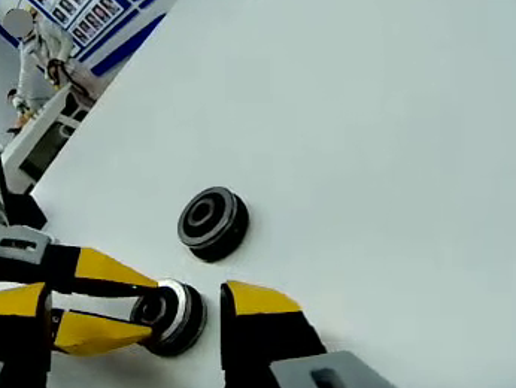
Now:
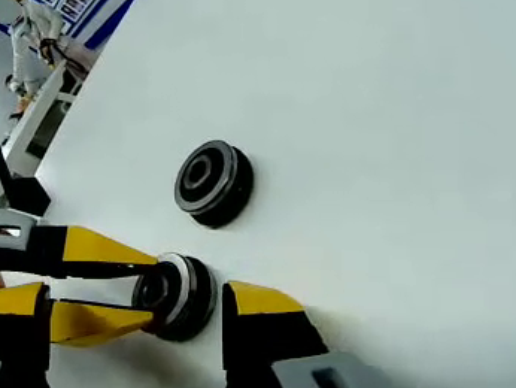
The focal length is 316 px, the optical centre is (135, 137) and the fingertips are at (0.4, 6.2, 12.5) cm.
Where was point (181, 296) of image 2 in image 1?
[177, 316]
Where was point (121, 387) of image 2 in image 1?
out of view
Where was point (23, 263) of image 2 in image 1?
[35, 275]
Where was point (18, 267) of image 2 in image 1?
[30, 279]
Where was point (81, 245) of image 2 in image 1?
[91, 265]
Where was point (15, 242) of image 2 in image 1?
[30, 256]
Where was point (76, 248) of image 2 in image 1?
[87, 267]
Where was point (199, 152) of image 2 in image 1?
[203, 195]
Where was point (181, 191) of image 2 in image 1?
[184, 227]
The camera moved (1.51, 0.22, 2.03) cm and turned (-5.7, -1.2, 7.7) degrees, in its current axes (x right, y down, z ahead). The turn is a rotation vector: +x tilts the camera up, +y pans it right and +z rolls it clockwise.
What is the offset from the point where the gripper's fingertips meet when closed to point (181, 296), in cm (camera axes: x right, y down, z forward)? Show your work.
In image 1: (177, 316)
Lens distortion: too large to triangulate
Estimated depth ≈ 12.2 cm
Right of the camera ≈ 2.0 cm
Down from the camera ≈ 6.8 cm
From the fingertips = (right, down, depth) − fingertips = (2.0, 6.8, 12.2) − (0.4, 6.2, 12.5) = (1.6, 0.6, -0.3) cm
Between the fingers? yes
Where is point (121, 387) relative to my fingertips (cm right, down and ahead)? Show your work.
In image 1: out of view, so can't triangulate
Estimated depth ≈ 13.4 cm
Right of the camera ≈ -0.8 cm
Down from the camera ≈ 13.8 cm
From the fingertips = (right, down, depth) − fingertips = (-0.8, 13.8, 13.4) − (0.4, 6.2, 12.5) = (-1.2, 7.6, 0.9) cm
Between the fingers? no
